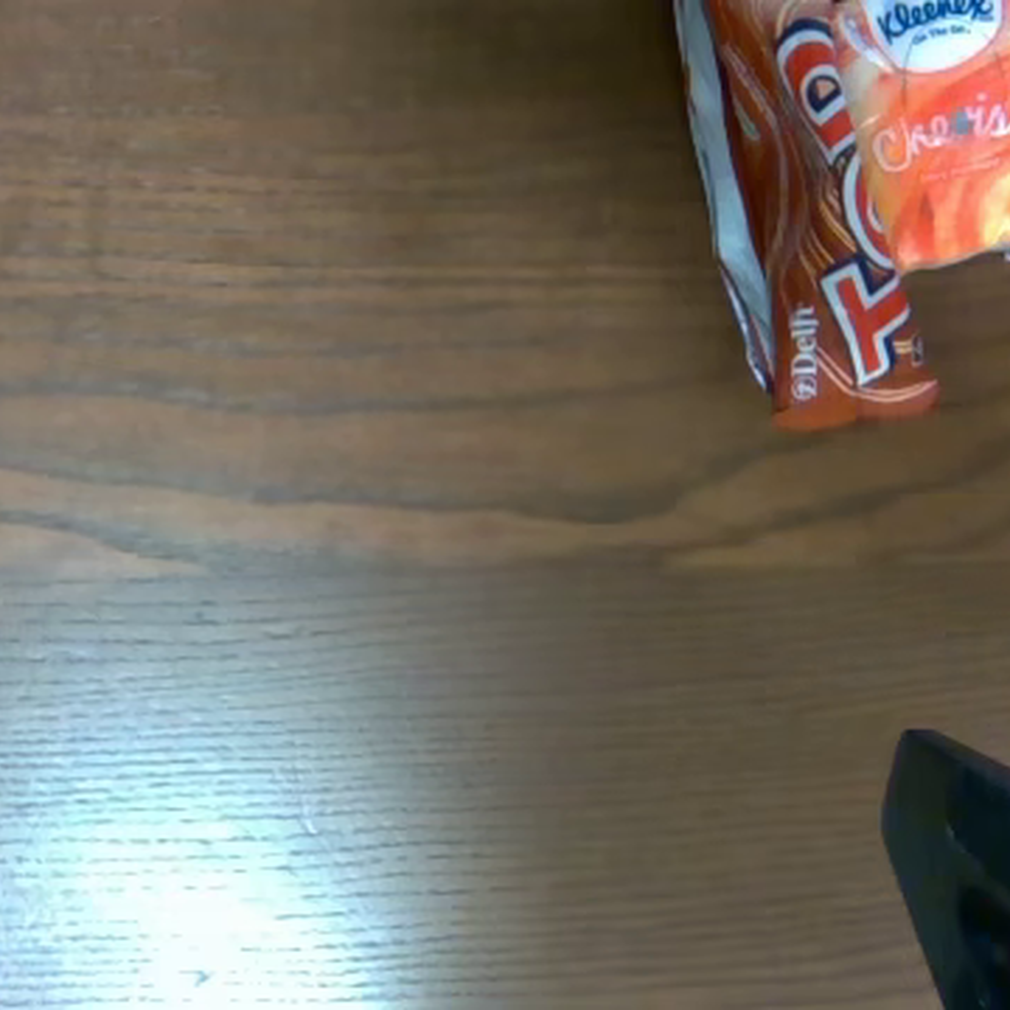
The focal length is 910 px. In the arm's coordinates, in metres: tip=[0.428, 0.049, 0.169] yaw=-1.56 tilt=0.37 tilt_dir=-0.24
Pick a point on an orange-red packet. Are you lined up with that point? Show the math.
Orange-red packet: pixel (941, 57)
Where the gripper would land: (343, 579)
Gap right in the image ≈ 0.153 m
Gap up in the image ≈ 0.141 m
Image right, in the arm's axes = (cos(yaw), sin(yaw)) = (cos(-1.56), sin(-1.56)) = (0.011, -1.000)
Image up, in the arm's axes = (-sin(yaw), cos(yaw)) = (1.000, 0.011)
Move = gap right * image right + gap up * image up = 0.153 * (0.011, -1.000) + 0.141 * (1.000, 0.011) = (0.143, -0.151) m
Target = tip + move = (0.428, 0.049) + (0.143, -0.151) = (0.571, -0.102) m
Length of the move = sqrt(0.143^2 + (-0.151)^2) = 0.208 m
Lined up (within 0.02 m)? 0.208 >= 0.02, so no
